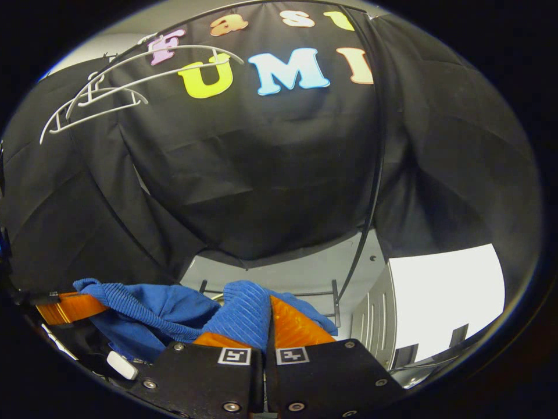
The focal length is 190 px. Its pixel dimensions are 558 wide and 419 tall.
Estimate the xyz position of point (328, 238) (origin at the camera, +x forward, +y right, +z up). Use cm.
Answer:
(125.8, 34.7, -22.6)

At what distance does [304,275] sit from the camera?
3.536 feet

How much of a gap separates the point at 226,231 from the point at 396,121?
1318 millimetres

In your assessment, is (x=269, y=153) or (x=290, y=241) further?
(x=290, y=241)

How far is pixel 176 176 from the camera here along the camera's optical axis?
3.253ft

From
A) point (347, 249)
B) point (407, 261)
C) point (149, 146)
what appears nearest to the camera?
point (407, 261)

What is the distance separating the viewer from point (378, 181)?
382 millimetres

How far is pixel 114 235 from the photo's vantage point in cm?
76.8

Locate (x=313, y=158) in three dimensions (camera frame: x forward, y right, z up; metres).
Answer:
(0.924, 0.180, 0.299)

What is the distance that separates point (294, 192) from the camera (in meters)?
1.028

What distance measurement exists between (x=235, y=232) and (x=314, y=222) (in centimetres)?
51.3

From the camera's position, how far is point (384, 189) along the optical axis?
1080 millimetres

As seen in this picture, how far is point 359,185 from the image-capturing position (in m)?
1.039

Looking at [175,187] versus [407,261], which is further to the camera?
[175,187]

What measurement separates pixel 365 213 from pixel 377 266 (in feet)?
1.372

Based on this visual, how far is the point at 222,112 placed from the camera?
0.813 metres

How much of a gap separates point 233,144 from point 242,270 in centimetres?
88.8

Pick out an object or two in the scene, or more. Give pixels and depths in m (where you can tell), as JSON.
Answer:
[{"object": "ribbed metal wall", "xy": [372, 320], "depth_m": 0.459}, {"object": "white panel", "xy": [442, 302]}, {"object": "garment", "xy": [151, 305]}]
